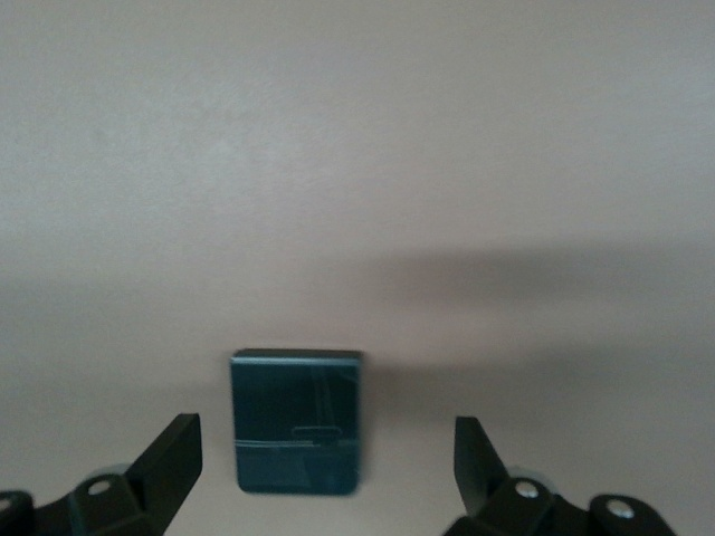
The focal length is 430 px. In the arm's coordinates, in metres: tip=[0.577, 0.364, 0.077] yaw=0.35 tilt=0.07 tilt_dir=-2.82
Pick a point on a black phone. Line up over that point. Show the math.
Black phone: at (296, 422)
Going straight down, the gripper lands at: (348, 365)
Offset right in the image ≈ -0.029 m
Offset up in the image ≈ -0.034 m
Image right, in the arm's axes = (cos(yaw), sin(yaw)) = (cos(0.35), sin(0.35)) = (0.939, 0.343)
Image up, in the arm's axes = (-sin(yaw), cos(yaw)) = (-0.343, 0.939)
Move = offset right × image right + offset up × image up = -0.029 × (0.939, 0.343) + (-0.034) × (-0.343, 0.939) = (-0.016, -0.042) m
Goal = tip + move = (0.577, 0.364) + (-0.016, -0.042) = (0.561, 0.322) m
Length of the move = √((-0.016)² + (-0.042)²) = 0.045 m
Already lined up (within 0.02 m)? 0.045 ≥ 0.02, so no
